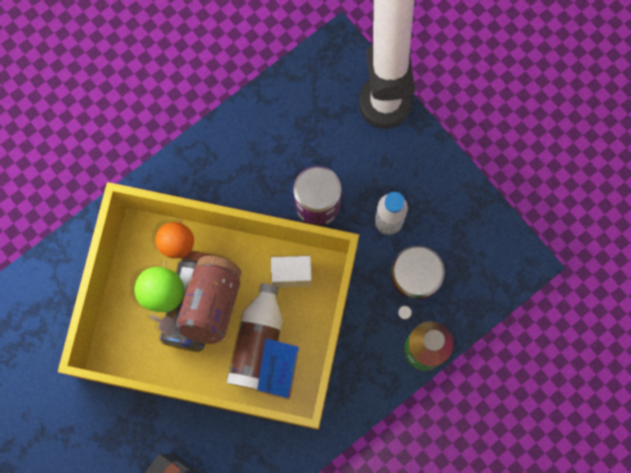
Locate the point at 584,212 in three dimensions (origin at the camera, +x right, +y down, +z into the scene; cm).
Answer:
(62.6, -5.6, 247.6)

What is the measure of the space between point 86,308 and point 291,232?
340 millimetres

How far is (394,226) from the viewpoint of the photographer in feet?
5.556

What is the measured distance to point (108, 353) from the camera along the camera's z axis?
172.0cm

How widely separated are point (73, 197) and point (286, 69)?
34.35 inches

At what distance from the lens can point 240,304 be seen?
68.30 inches

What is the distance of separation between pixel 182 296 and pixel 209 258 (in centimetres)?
7.5

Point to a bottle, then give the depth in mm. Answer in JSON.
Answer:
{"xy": [254, 336], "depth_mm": 1659}

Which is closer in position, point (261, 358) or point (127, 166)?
point (261, 358)

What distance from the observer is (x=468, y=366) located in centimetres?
240.7

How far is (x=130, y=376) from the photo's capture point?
1.713m

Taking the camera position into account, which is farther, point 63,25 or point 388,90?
point 63,25

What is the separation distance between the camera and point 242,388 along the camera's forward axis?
170.7 cm

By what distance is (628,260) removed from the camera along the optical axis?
245.2 centimetres

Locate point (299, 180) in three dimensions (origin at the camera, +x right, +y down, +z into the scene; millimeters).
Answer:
(-25, -87, 1665)

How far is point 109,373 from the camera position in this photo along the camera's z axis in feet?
5.623

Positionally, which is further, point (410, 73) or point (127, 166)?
point (127, 166)

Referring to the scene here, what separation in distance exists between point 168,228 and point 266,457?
397 millimetres
